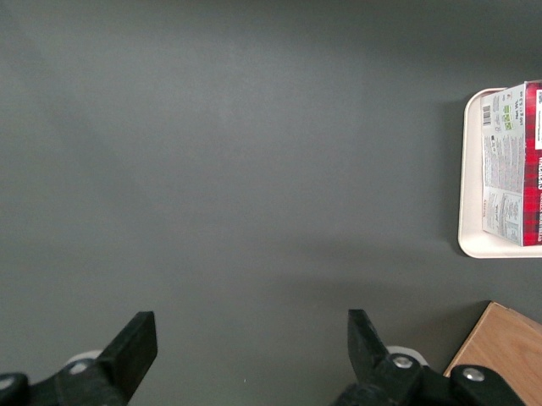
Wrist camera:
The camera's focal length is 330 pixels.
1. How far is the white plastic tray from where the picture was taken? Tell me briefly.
21.1 in from the camera.
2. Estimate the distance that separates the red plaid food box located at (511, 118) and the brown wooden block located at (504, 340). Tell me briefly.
Estimated: 12.6 in.
